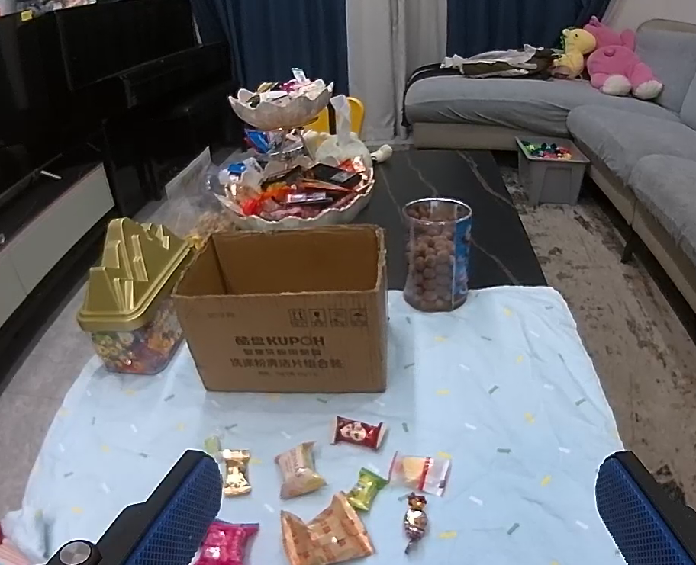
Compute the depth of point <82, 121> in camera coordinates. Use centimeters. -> 171.4 cm
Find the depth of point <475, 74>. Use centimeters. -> 208.7 cm
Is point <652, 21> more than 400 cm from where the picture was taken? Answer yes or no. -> No
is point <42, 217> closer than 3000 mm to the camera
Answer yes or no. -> Yes
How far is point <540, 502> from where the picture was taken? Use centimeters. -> 39.5 cm
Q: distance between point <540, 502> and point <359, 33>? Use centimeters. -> 269.4 cm
